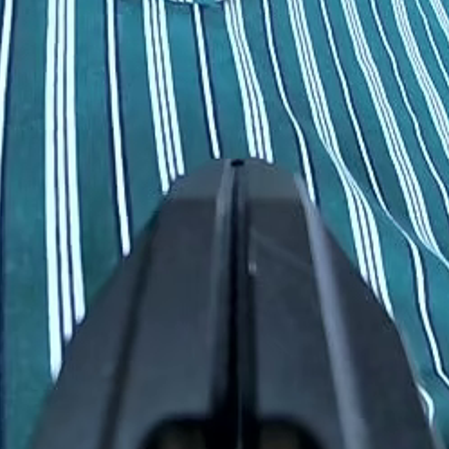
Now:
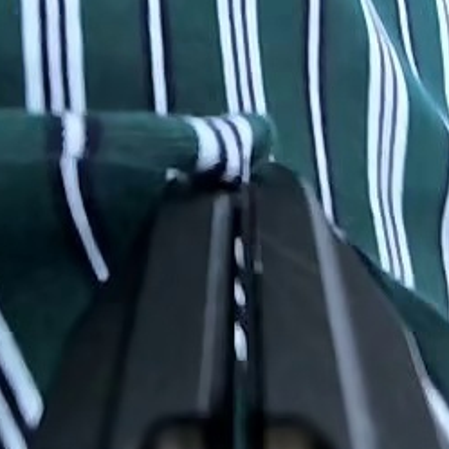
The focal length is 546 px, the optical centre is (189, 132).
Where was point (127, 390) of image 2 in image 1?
on the gripper
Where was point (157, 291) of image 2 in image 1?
on the gripper
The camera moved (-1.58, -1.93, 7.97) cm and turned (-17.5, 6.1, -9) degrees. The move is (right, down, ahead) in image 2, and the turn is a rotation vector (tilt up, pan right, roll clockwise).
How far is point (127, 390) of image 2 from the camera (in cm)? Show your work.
In image 1: it moves with the camera, so can't triangulate
Depth by eye ≈ 5.8 cm
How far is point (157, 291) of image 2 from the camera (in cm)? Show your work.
In image 1: it moves with the camera, so can't triangulate
Depth by eye ≈ 6.8 cm
